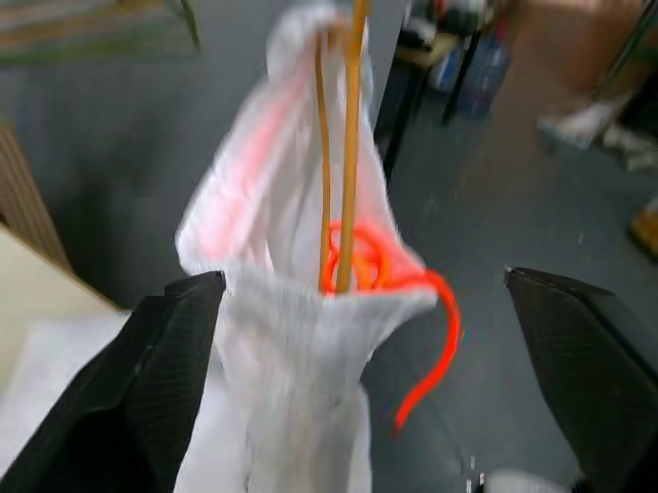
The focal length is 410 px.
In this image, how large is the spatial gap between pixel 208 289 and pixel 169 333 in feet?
0.07

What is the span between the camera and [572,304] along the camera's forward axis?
78 mm

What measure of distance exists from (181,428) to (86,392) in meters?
0.02

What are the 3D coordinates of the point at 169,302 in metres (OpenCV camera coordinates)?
(-0.029, 0.010, 0.075)

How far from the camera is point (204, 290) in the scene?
90 millimetres

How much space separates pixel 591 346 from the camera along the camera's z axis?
0.237 feet

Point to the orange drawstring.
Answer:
(453, 321)

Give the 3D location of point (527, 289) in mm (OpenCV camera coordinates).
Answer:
(48, 10, 95)

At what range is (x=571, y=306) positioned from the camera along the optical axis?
0.08 m

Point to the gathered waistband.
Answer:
(308,308)

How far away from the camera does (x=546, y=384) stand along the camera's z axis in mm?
87

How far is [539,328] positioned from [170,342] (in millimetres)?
77

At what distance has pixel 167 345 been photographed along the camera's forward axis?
6.9 cm

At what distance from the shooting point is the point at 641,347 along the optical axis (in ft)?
0.21

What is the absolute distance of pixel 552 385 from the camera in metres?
0.09
